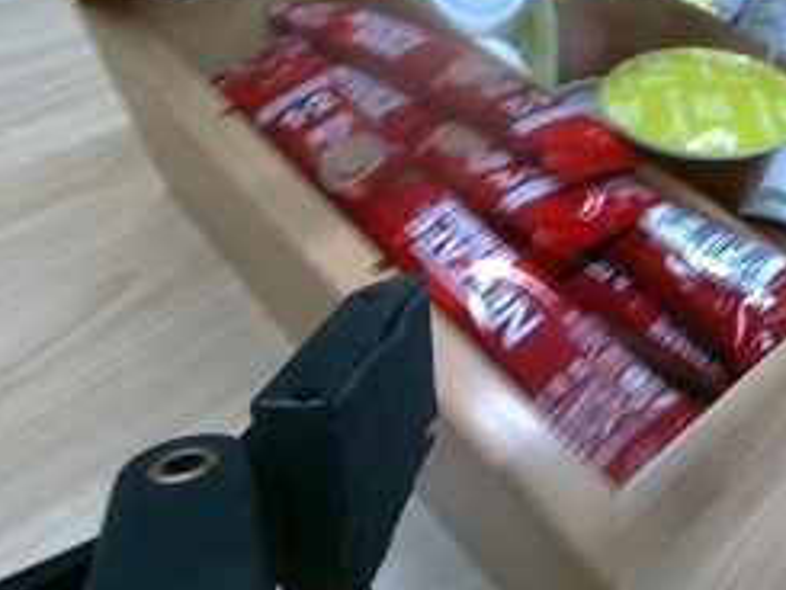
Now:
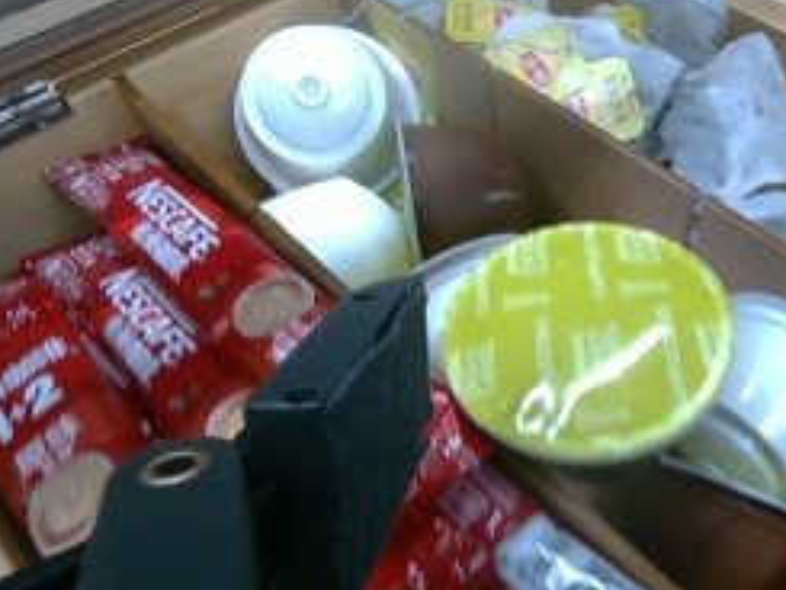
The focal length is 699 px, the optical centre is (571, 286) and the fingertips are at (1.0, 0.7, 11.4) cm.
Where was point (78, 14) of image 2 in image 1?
out of view
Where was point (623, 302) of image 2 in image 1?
[727, 84]
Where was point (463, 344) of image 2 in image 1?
[616, 99]
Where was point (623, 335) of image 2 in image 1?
[729, 100]
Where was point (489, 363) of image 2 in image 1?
[637, 107]
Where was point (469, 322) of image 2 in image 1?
[619, 89]
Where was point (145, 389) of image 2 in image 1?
[382, 118]
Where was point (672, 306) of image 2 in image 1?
[761, 90]
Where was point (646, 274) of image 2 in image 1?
[742, 74]
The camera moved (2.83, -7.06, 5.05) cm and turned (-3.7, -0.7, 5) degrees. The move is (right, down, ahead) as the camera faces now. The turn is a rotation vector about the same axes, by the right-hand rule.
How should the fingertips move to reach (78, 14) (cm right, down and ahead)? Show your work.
In image 1: out of view, so can't triangulate
Depth ≈ 17.8 cm
Right of the camera ≈ -12.7 cm
Down from the camera ≈ -7.0 cm
Offset = (right, down, depth) - fingertips = (-12.7, -7.0, 17.8) - (1.0, 0.7, 11.4) = (-13.7, -7.7, 6.4) cm
Between the fingers? no
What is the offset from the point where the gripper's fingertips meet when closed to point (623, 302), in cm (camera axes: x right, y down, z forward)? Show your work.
In image 1: (727, 84)
Lens distortion: small
Corrected for the turn = (727, 84) rotated by (3.7, 0.7, -5) degrees = (719, 20)
Shift in y = 20 - 302 = -282 px
Pixels from centre = 20 - 286 = -266 px
Depth = (focal length * move down - pixels from centre * move ahead) / shift = (699 * (-7.06) - (-266) * 5.05) / (-282) = (-4934.94 - (-1343.3)) / (-282) = -3591.64 / (-282) = 12.7 cm
Right of the camera = (x - centre x) * depth / focal length = (623 - 571) * 12.7 / 699 = 0.9 cm
Down from the camera = (y - centre y) * depth / focal length = (302 - 286) * 12.7 / 699 = 0.3 cm
Offset = (right, down, depth) - fingertips = (0.9, 0.3, 12.7) - (1.0, 0.7, 11.4) = (-0.1, -0.4, 1.3) cm
Between the fingers? maybe
